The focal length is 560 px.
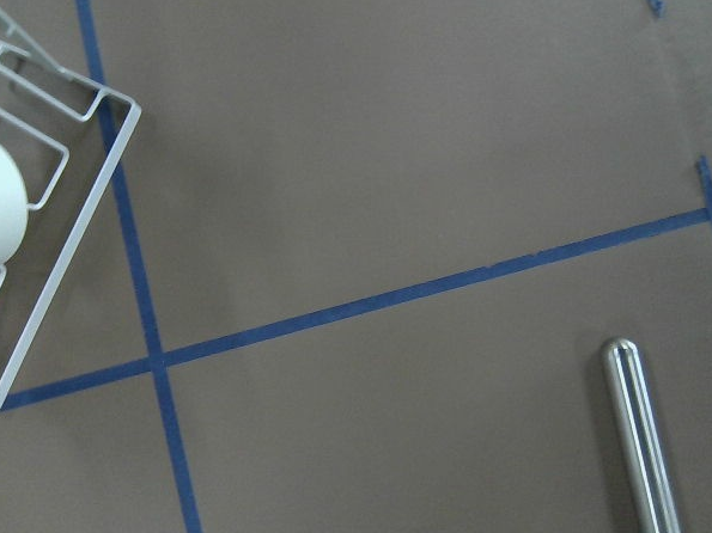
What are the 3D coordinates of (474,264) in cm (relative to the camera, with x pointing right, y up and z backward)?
(8.2, 0.1, -38.8)

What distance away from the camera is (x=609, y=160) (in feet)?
1.301

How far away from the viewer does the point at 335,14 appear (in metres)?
0.399

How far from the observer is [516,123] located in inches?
15.62

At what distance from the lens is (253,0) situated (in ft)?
1.308

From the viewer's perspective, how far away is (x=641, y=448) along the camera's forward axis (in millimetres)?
375

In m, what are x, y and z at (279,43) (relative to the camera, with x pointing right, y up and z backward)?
(-0.055, 0.159, -0.397)

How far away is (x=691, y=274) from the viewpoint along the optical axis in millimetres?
392

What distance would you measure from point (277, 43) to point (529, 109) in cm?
18.6

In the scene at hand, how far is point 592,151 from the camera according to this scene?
39.7cm

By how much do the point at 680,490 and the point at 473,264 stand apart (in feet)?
0.684

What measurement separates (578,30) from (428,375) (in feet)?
0.888

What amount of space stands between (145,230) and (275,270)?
9.4 cm

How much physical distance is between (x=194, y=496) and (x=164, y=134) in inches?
9.78

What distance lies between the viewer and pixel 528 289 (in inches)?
15.26

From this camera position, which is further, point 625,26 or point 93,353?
point 625,26

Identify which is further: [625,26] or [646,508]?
[625,26]

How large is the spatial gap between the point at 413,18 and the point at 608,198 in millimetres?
189

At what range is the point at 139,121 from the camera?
38.9 centimetres

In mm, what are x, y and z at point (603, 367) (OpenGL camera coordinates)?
(170, -70, -384)
